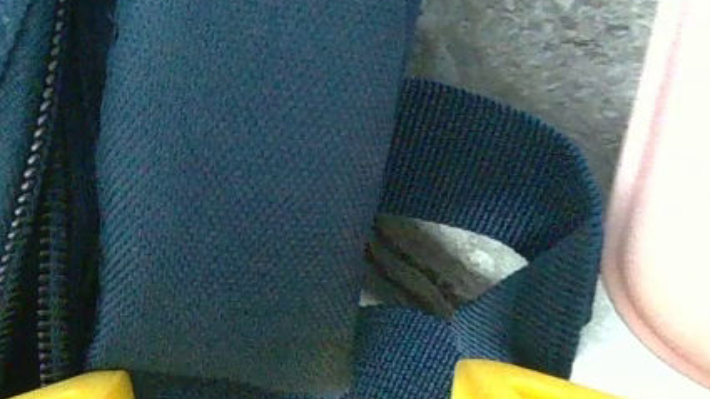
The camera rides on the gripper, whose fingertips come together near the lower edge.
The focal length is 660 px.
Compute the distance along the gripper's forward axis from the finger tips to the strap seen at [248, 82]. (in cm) About 0.6 centimeters, forward only.
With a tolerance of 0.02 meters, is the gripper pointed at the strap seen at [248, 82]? no
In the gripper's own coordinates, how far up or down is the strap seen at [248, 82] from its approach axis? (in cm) Move the gripper 4.6 centimeters up.
